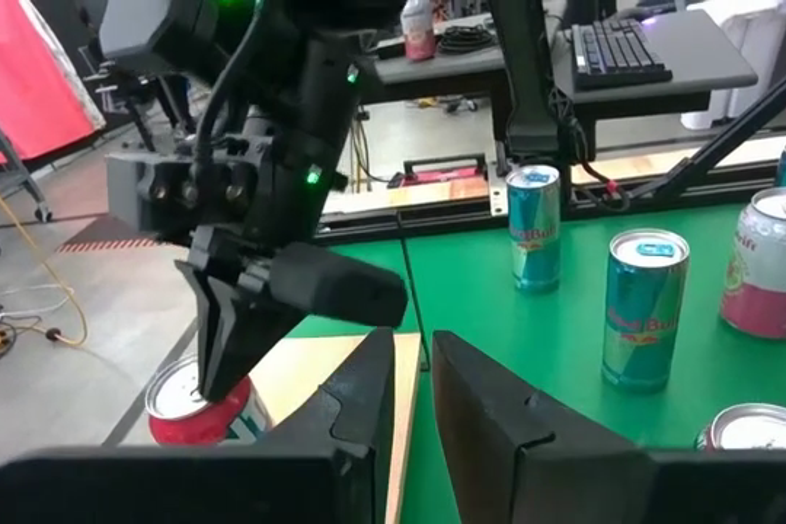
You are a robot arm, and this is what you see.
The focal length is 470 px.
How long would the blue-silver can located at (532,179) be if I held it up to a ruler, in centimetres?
13.9cm.
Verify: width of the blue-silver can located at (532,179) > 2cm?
Yes.
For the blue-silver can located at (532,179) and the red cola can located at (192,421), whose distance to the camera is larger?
The blue-silver can.
